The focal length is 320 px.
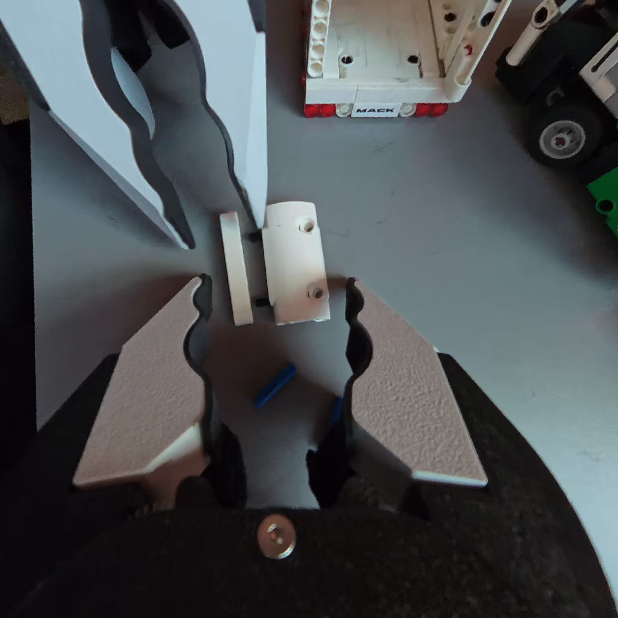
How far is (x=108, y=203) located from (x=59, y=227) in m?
0.027

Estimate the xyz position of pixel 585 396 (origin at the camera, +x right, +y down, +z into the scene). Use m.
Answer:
(0.122, 0.039, 0.154)

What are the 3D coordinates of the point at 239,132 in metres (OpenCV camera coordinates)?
(-0.025, -0.062, 0.112)

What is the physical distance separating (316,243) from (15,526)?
13.3 centimetres

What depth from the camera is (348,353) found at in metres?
0.113

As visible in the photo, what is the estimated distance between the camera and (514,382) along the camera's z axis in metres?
0.153

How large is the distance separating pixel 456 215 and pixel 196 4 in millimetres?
136

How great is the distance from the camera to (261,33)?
3.95 inches

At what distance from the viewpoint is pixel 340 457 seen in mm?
141

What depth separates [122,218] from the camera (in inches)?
6.08

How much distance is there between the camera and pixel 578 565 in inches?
2.08

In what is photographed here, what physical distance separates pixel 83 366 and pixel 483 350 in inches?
7.25

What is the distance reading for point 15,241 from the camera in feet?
0.528

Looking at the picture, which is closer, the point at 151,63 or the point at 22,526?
the point at 22,526

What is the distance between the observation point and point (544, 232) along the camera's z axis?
0.168m

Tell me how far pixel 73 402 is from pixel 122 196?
4.82 inches

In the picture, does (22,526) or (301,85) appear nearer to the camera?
(22,526)

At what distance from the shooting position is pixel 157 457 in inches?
2.43

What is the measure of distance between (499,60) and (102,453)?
0.752ft

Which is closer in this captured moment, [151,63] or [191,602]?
[191,602]

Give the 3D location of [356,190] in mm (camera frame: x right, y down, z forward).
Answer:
(23, -60, 166)
